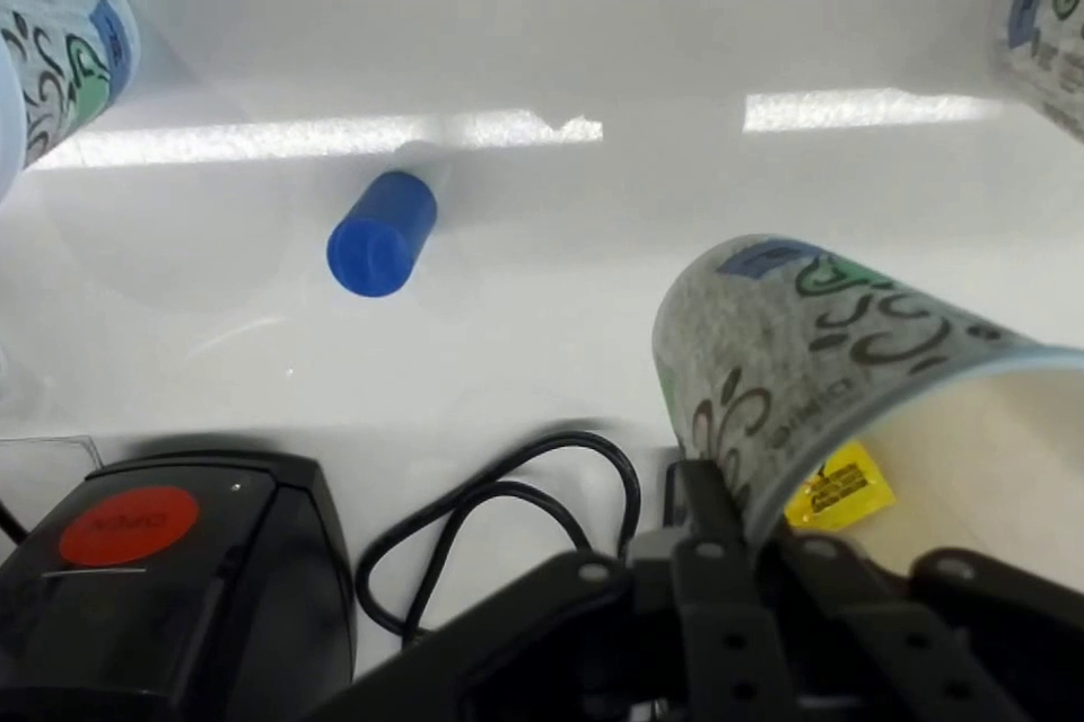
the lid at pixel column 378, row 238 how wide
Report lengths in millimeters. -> 26
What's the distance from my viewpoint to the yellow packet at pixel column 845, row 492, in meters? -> 0.204
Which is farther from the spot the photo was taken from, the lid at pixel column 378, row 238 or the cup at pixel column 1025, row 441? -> lid
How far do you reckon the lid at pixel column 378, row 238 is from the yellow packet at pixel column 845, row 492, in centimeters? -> 17.2
